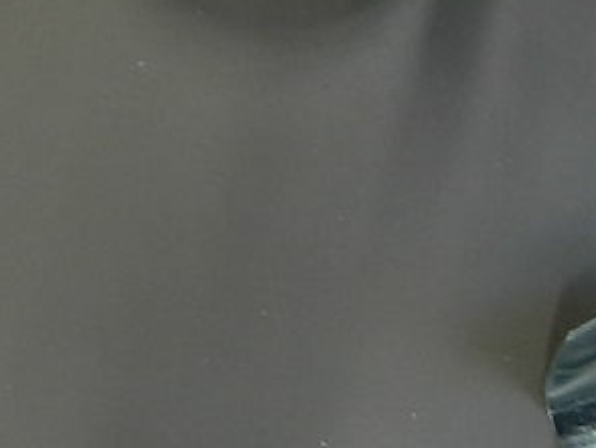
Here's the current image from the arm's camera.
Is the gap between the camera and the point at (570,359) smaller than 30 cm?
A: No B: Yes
A
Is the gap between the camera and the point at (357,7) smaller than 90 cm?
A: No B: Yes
B
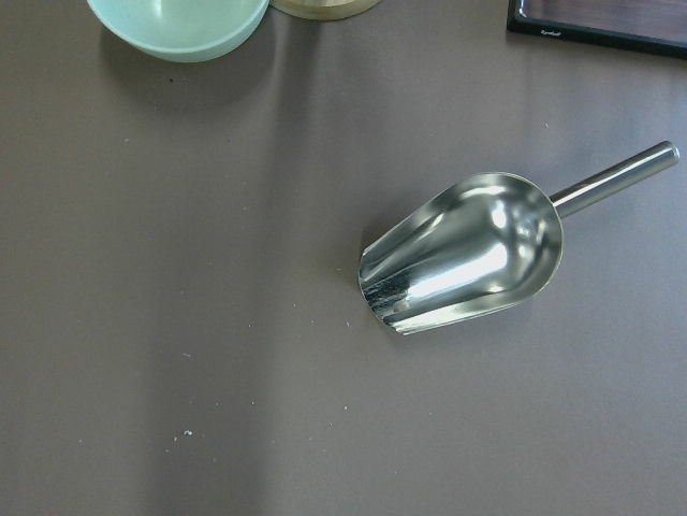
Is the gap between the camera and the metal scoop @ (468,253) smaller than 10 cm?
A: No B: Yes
A
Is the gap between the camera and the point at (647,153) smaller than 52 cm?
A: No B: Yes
B
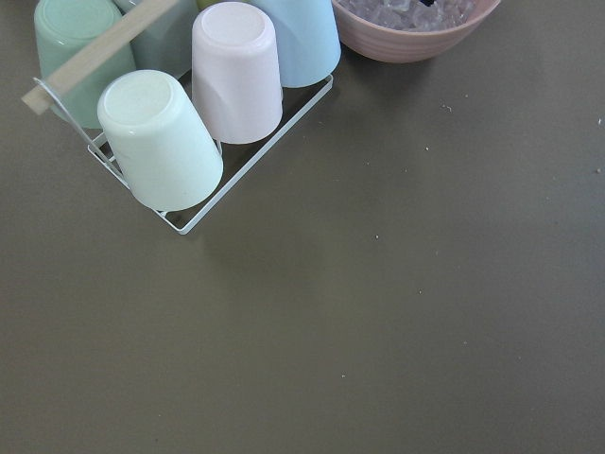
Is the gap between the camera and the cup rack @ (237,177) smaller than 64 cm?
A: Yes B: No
A
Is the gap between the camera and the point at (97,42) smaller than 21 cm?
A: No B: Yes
A
